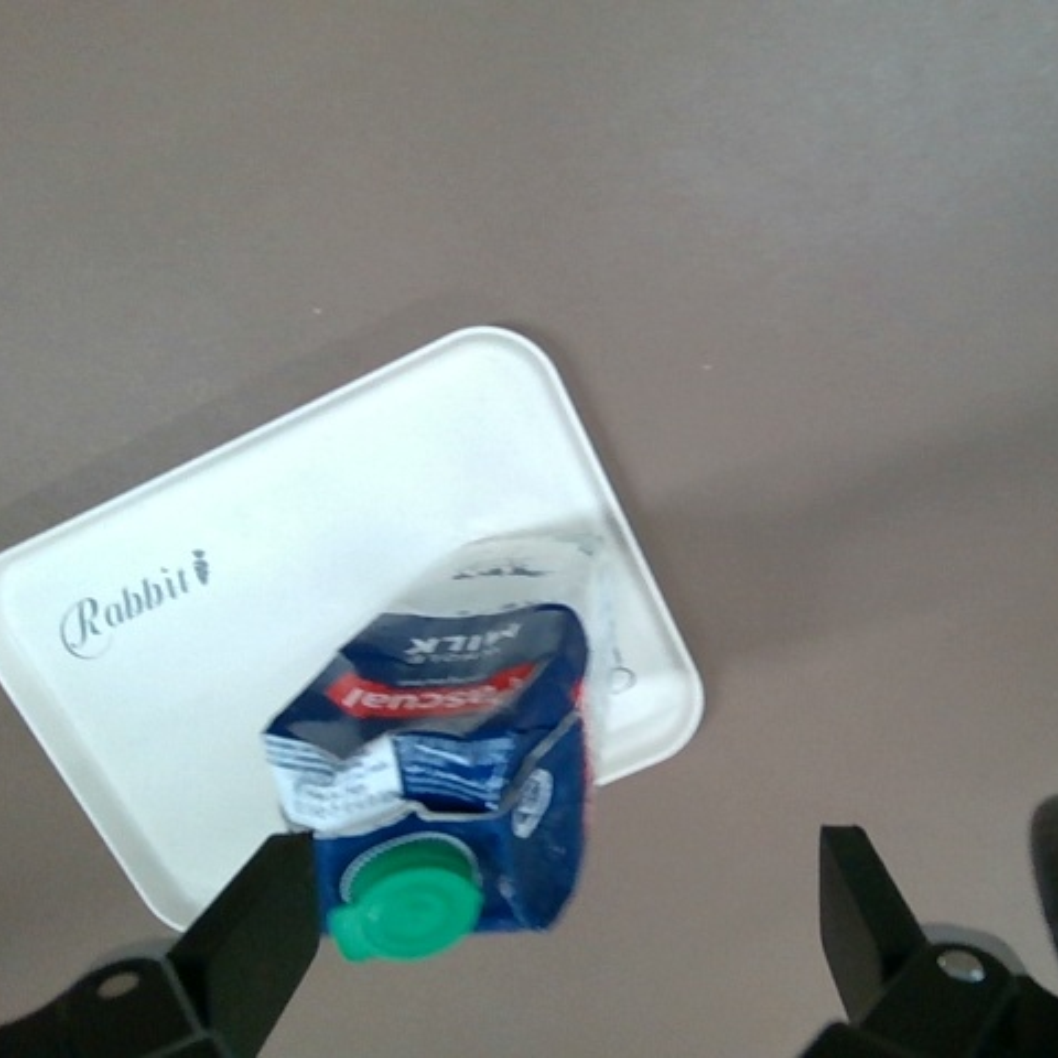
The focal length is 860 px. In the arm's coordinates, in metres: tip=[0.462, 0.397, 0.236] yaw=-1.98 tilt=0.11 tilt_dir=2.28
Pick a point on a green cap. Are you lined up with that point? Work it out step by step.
Green cap: at (404, 907)
Going straight down, the gripper lands at: (593, 704)
Gap right in the image ~ -0.030 m
Gap up in the image ~ -0.010 m
Image right, in the arm's axes = (cos(yaw), sin(yaw)) = (cos(-1.98), sin(-1.98)) = (-0.398, -0.917)
Image up, in the arm's axes = (-sin(yaw), cos(yaw)) = (0.917, -0.398)
Move = gap right * image right + gap up * image up = -0.030 * (-0.398, -0.917) + (-0.010) * (0.917, -0.398) = (0.003, 0.031) m
Target = tip + move = (0.462, 0.397) + (0.003, 0.031) = (0.465, 0.428) m
Distance to move = sqrt(0.003**2 + 0.031**2) = 0.031 m
Lined up (within 0.02 m)? 0.031 >= 0.02, so no
